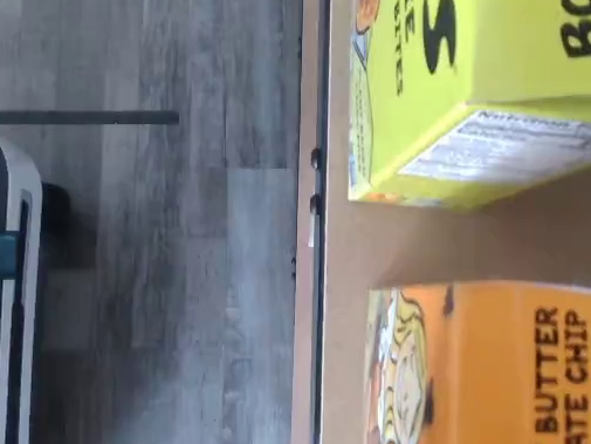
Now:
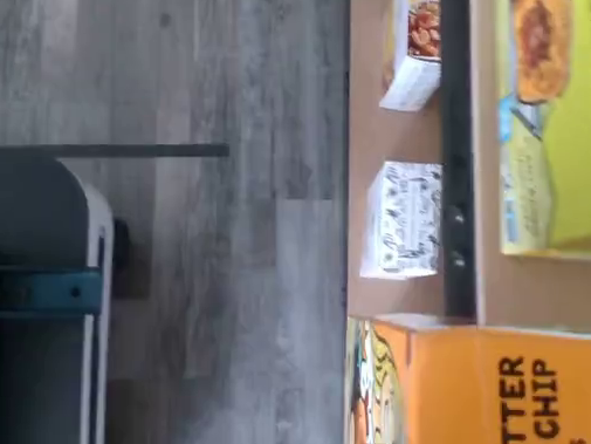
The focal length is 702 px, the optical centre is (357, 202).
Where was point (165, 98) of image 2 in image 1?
[113, 64]
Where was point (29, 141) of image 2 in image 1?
out of view
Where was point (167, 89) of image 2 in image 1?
[116, 54]
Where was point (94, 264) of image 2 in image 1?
[15, 228]
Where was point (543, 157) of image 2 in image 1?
[367, 89]
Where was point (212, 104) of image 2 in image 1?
[162, 70]
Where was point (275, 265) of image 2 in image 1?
[225, 235]
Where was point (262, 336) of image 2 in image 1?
[211, 307]
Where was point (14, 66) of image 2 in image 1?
out of view
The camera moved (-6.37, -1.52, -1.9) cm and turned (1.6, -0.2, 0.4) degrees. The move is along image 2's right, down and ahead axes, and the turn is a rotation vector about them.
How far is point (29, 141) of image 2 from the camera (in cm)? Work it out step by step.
Match in image 1: out of view, so can't triangulate
Depth: about 100.8 cm
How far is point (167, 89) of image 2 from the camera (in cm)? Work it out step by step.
Match in image 1: (116, 54)
Lens distortion: small
With the camera's turn undone = (116, 54) rotated by (-1.6, 0.2, -0.4) degrees = (119, 76)
Disparity in x = 119 - 167 = -48 px
Pixels from centre = 119 - 357 = -238 px
Depth = (focal length * move right - pixels from centre * move ahead) / disparity = (702 * (-6.37) - (-238) * (-1.9)) / (-48) = (-4471.74 - 452.2) / (-48) = -4923.94 / (-48) = 102.6 cm
